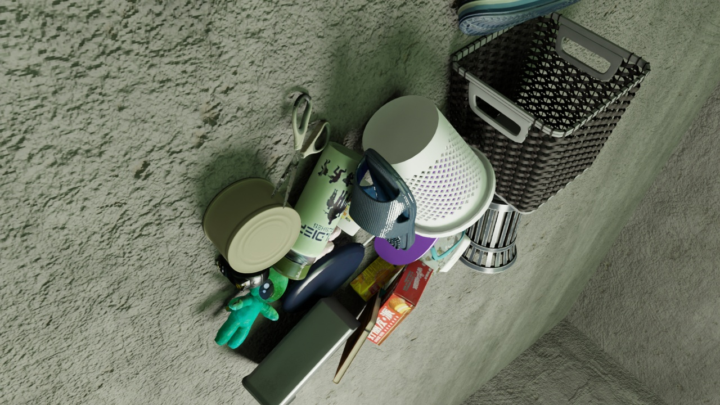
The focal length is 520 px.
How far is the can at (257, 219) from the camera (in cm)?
77.5
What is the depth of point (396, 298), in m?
1.17
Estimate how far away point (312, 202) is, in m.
0.80
